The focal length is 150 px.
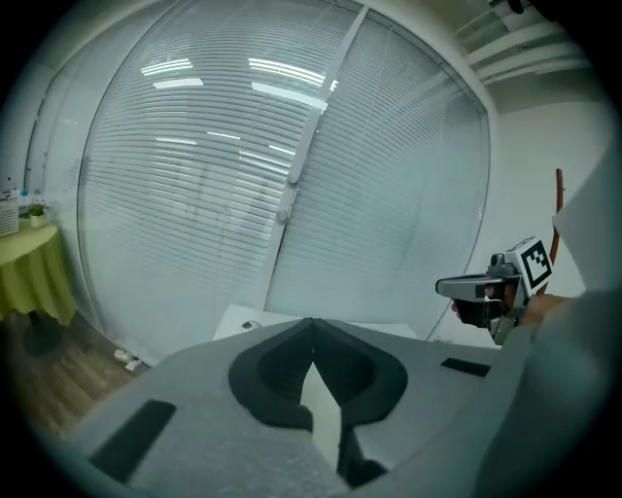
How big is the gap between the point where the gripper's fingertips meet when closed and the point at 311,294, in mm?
411

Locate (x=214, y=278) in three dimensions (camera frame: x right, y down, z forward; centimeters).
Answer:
(-31.8, 10.2, 42.4)

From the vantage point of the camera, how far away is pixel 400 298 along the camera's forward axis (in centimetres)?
59.6

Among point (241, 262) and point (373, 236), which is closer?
point (241, 262)

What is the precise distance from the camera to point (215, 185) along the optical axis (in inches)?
13.86

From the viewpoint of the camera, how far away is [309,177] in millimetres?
405

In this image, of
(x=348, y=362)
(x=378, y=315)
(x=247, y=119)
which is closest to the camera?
(x=348, y=362)

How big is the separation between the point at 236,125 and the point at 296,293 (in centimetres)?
55.6

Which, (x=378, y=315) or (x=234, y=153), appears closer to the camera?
(x=234, y=153)

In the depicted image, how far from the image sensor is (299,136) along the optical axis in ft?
1.150

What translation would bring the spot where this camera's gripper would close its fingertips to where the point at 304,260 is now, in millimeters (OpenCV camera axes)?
(-30, -13, 360)

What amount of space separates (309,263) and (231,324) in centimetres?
30.7

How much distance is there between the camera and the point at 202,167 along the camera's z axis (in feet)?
1.080

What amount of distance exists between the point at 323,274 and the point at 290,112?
519mm

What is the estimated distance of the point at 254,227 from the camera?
40.7 cm

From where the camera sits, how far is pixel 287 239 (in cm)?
44.2

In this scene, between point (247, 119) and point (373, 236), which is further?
point (373, 236)

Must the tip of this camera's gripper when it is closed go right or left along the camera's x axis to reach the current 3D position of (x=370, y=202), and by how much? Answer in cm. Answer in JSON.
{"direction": "right", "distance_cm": 18.9}

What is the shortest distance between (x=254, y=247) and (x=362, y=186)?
0.392 m

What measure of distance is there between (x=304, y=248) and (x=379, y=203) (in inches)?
11.64

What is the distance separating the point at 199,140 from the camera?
303 millimetres

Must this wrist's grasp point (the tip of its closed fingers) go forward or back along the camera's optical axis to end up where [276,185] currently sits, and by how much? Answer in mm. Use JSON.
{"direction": "forward", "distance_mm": 273}

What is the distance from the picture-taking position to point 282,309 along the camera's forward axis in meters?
0.501

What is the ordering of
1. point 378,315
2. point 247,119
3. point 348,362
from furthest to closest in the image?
point 378,315, point 247,119, point 348,362

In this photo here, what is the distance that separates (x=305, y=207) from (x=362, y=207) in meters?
0.189

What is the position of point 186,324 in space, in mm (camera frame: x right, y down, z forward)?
(-500, 306, 439)

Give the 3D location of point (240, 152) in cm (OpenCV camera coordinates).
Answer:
(-19.6, -26.4, 34.0)
